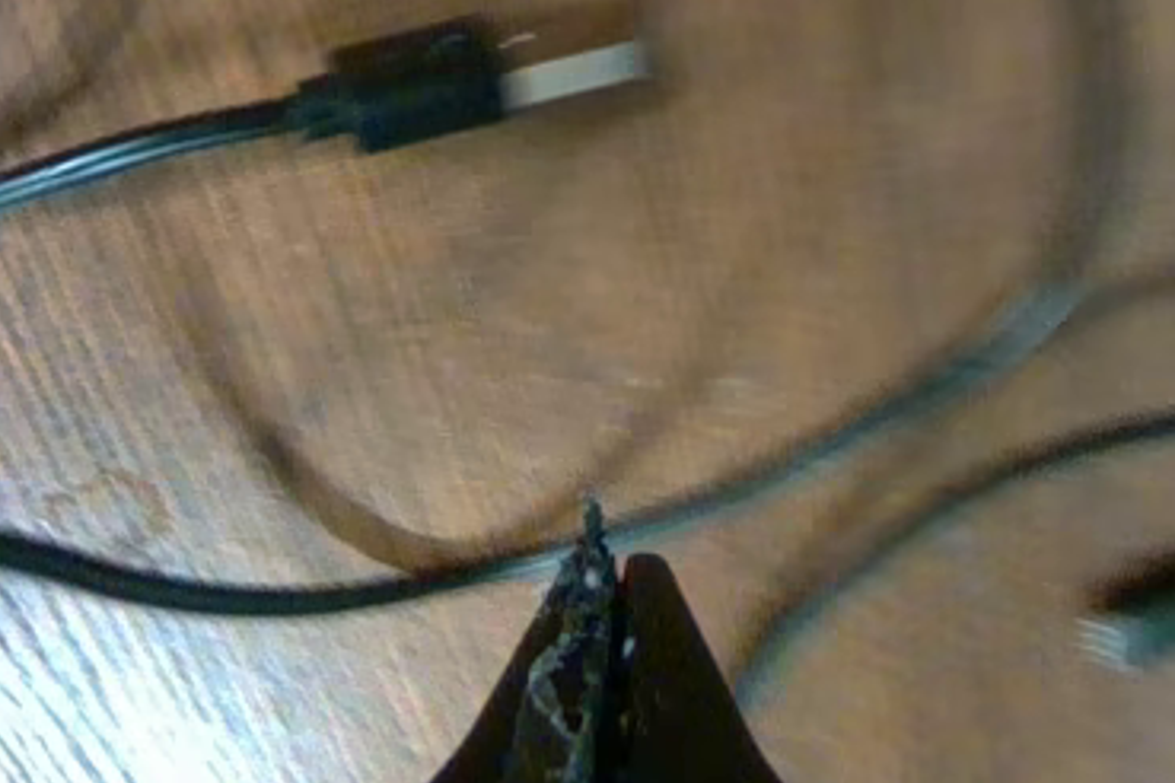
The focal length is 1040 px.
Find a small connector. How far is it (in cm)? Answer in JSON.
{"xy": [418, 84], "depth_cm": 11.1}
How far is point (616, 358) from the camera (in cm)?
13.1
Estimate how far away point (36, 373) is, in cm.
10.9
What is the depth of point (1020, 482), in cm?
16.0
